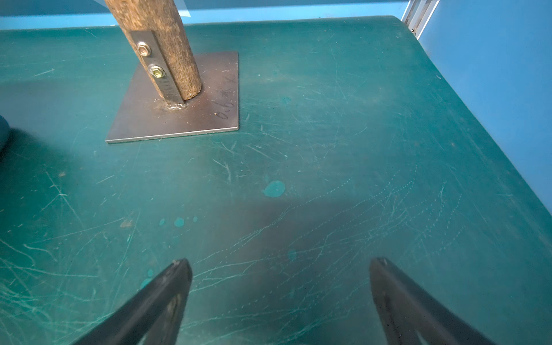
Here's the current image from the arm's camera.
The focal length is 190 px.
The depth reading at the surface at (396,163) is 0.20 m.
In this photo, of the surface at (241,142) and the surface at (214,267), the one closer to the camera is the surface at (214,267).
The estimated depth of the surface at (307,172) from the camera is 0.20 m.
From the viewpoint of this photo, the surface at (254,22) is 0.36 m away.
